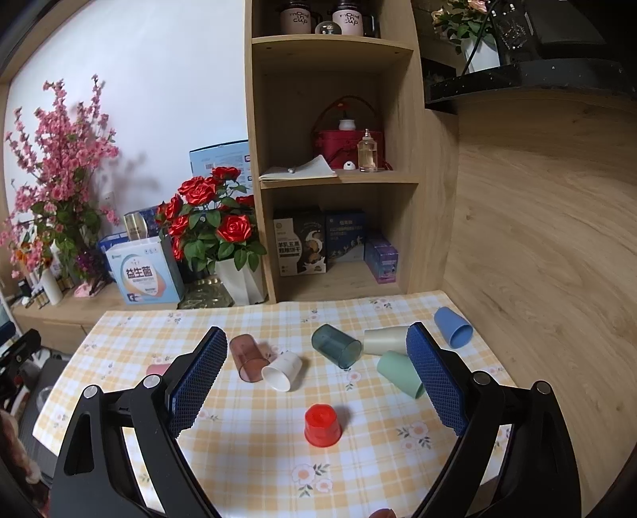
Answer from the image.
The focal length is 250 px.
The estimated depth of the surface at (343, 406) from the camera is 40.5 cm.
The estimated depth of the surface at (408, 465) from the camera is 27.7 cm.
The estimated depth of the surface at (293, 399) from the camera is 42.6 cm.
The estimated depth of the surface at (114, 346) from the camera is 52.2 cm.
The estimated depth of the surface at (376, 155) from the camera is 61.6 cm.
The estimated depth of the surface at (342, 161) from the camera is 71.9 cm.
